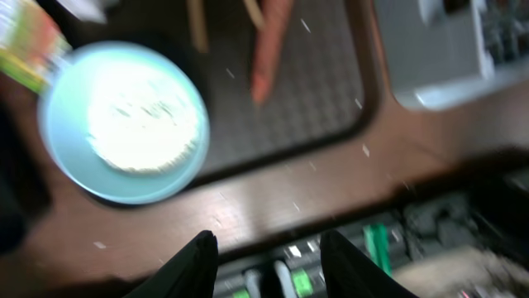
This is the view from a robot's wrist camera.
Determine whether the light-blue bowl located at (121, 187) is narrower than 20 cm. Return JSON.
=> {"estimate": true}
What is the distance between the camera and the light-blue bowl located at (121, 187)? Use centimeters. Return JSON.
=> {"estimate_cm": 22.4}
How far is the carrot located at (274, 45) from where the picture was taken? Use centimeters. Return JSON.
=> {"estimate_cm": 23.2}
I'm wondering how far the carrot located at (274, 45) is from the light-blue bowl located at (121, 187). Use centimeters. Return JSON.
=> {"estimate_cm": 17.7}
